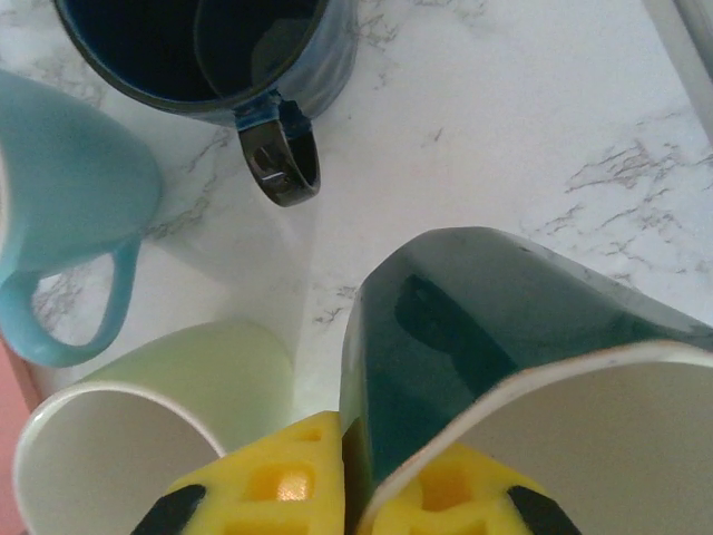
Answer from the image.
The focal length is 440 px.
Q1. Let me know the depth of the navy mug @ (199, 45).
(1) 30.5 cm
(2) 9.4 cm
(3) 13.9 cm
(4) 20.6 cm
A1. 4

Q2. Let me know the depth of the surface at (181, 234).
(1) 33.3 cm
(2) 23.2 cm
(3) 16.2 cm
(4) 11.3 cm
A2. 2

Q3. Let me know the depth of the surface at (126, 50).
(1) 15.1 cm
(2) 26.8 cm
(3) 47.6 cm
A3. 1

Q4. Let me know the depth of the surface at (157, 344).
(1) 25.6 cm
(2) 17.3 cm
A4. 2

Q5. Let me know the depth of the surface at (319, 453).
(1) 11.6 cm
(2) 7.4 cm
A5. 2

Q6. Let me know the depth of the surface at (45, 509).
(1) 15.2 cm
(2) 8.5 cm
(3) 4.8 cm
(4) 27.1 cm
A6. 1

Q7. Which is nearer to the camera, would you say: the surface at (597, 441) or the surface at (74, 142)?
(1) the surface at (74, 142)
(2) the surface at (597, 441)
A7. 2

